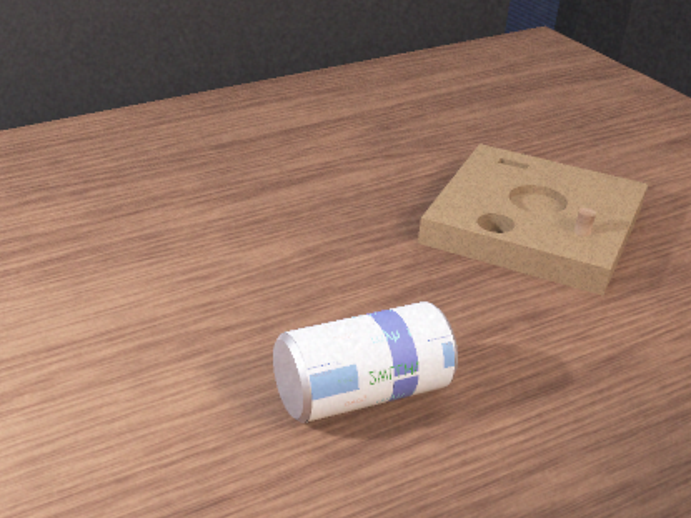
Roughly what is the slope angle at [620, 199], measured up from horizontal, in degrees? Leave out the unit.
0
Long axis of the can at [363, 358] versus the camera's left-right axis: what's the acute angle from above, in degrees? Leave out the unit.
25
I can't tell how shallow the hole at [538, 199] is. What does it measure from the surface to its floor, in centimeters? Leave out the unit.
1
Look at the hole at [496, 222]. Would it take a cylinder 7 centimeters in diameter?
Nope
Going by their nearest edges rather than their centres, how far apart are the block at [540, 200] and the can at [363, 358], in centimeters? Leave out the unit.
16
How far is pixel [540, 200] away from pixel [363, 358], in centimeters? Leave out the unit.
35
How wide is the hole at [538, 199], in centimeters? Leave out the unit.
5
